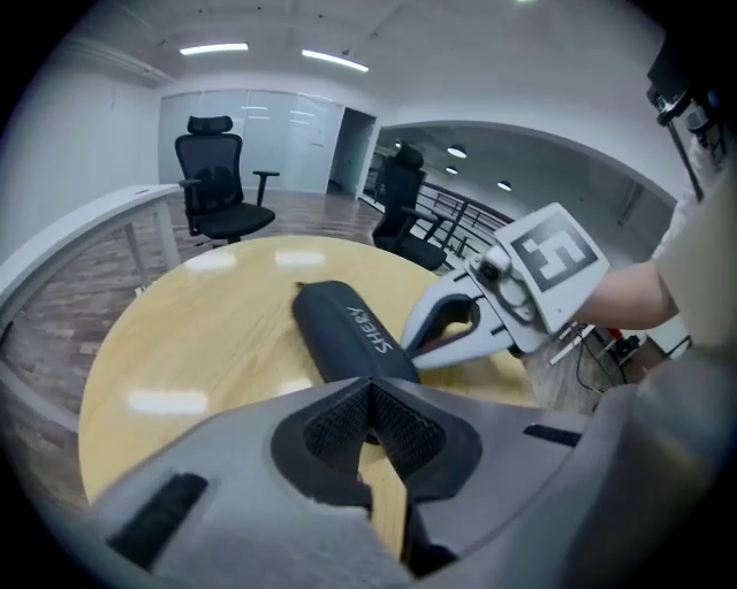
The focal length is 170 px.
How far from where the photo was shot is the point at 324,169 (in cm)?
385.5

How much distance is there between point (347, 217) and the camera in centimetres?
300.8

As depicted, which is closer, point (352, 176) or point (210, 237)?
point (210, 237)

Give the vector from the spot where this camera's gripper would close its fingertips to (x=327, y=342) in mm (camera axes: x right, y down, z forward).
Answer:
(-43, -11, 33)

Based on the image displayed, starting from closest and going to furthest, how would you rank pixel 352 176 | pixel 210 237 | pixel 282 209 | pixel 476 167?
pixel 210 237
pixel 282 209
pixel 476 167
pixel 352 176

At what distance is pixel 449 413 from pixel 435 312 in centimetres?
11.5

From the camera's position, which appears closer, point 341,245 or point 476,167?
point 341,245

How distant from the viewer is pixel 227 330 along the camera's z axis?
154 mm

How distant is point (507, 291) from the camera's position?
0.13 m

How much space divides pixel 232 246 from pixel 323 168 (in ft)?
15.77

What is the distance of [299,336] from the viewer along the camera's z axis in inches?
7.08

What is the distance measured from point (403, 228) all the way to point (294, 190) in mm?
4174

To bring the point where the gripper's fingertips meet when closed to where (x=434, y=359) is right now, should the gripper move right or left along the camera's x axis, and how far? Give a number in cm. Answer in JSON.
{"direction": "right", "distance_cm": 5.1}

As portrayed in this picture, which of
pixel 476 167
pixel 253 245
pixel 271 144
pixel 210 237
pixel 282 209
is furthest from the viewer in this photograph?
pixel 476 167

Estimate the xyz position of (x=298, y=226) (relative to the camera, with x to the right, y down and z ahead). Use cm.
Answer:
(-95.9, -91.0, 219.9)

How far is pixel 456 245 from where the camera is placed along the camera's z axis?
2.87 meters

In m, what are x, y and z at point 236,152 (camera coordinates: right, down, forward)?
(-1.016, -1.079, 0.920)

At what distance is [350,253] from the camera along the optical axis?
0.35 m

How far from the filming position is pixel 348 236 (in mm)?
2340

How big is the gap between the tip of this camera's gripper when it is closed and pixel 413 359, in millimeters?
56

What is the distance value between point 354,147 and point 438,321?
19.044ft

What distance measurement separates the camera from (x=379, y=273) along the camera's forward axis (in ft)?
1.07

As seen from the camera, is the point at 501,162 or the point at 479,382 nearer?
the point at 479,382

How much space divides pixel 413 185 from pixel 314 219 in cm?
177.5

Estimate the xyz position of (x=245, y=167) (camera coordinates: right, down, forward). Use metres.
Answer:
(-2.874, -2.930, 3.030)

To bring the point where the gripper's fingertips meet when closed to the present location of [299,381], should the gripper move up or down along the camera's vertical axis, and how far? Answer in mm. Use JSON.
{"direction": "down", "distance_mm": 28}

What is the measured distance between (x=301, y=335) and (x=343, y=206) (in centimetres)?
399.1
